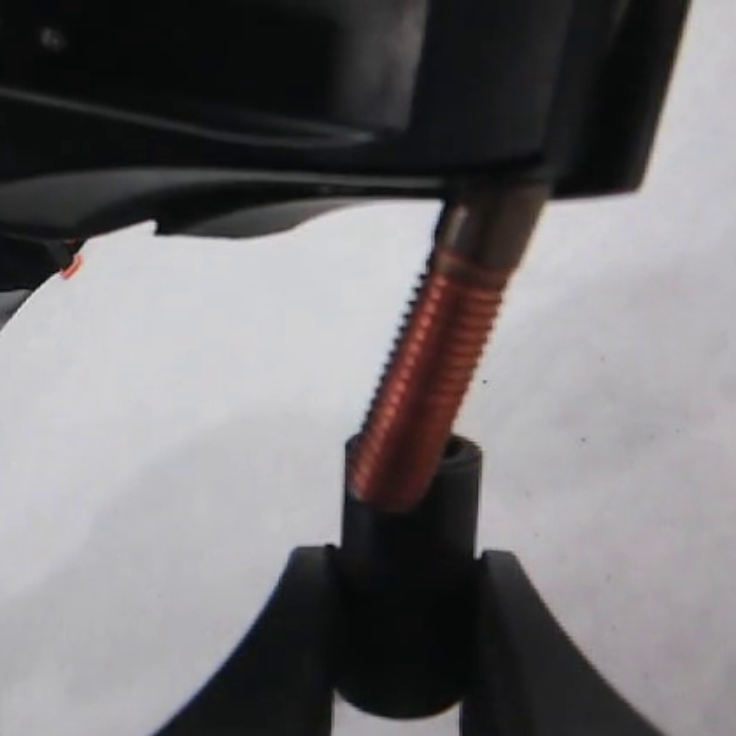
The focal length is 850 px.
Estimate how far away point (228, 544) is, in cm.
36.7
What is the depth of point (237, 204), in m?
0.115
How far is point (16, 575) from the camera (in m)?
0.455
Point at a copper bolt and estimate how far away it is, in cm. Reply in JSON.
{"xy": [486, 228], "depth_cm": 8.3}
